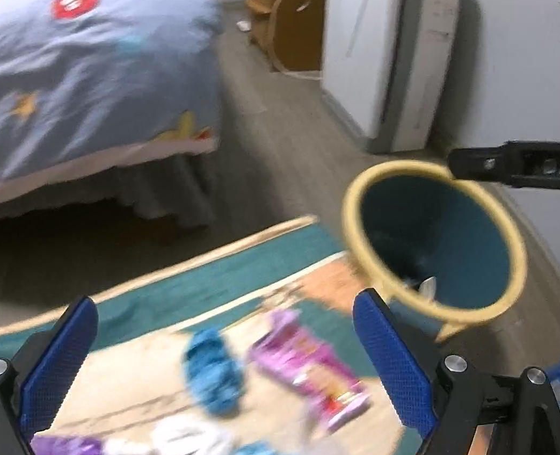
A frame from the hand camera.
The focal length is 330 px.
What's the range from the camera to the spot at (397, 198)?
0.482 meters
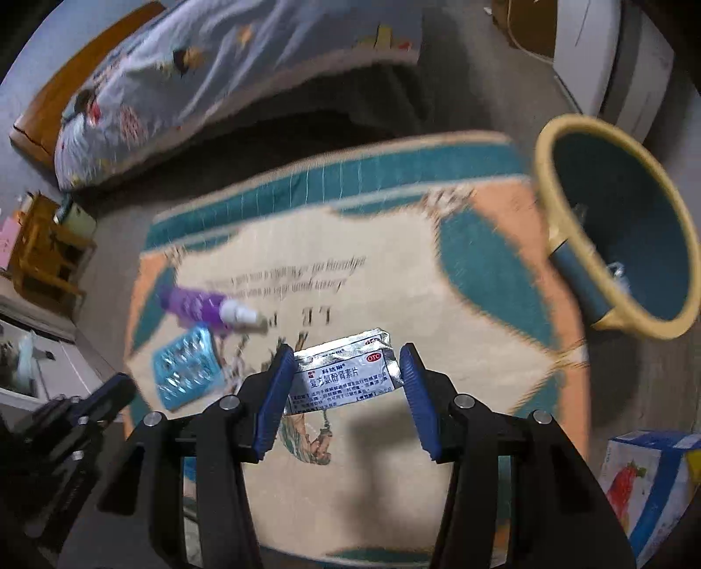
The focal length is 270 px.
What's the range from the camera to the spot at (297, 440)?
0.191 meters
